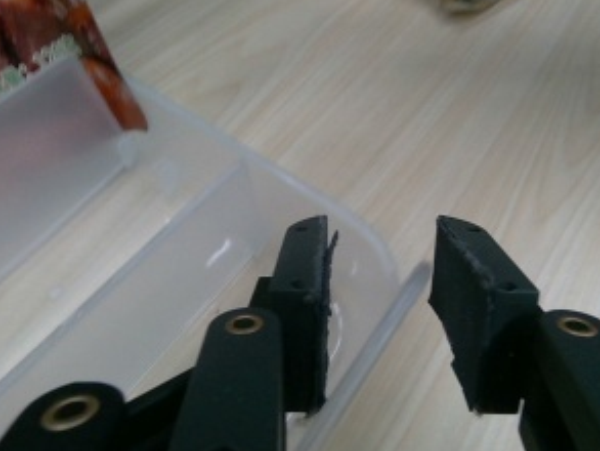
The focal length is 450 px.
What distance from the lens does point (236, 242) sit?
0.18 metres

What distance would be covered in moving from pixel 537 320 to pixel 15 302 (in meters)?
0.19

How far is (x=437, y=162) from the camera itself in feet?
0.70

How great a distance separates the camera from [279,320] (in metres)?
0.07

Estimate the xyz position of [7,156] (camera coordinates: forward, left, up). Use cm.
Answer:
(18.2, 11.2, 2.6)

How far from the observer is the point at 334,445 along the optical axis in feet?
0.50

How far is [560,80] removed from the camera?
23.9cm

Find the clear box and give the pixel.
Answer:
(164, 234)

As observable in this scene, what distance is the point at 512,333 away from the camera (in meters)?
0.07

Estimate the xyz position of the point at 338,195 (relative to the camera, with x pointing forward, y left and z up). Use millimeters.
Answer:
(206, -19, 14)

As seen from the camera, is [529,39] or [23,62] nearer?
[23,62]

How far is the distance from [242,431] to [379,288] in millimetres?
131

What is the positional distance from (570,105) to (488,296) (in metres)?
0.21

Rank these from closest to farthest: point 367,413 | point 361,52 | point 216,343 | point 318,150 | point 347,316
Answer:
point 216,343 < point 367,413 < point 347,316 < point 318,150 < point 361,52

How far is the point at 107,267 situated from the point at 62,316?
0.080ft

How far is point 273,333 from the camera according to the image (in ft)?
0.22

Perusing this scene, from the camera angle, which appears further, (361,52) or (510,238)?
(361,52)

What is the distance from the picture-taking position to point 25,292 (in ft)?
0.62
